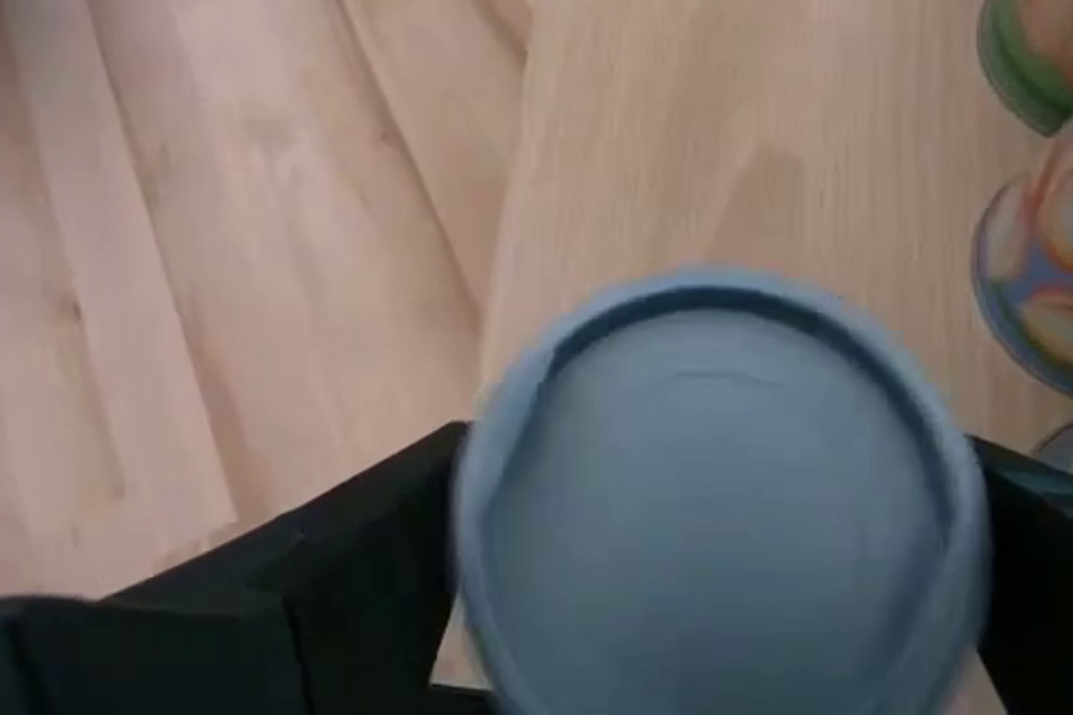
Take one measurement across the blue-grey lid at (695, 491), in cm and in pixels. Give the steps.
Physical size ≈ 6.6 cm
Opposite edges: (457, 491), (982, 491)
Apparent size = 982 - 457 = 525 px
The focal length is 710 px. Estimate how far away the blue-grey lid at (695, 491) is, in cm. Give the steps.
Distance from the camera = focal length · physical size / apparent size = 710 · 6.6 / 525 = 8.9 cm
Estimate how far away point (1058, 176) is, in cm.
14.3
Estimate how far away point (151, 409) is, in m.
0.338
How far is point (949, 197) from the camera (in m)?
0.186
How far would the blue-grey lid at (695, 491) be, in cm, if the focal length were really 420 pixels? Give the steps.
Distance from the camera = focal length · physical size / apparent size = 420 · 6.6 / 525 = 5.3 cm
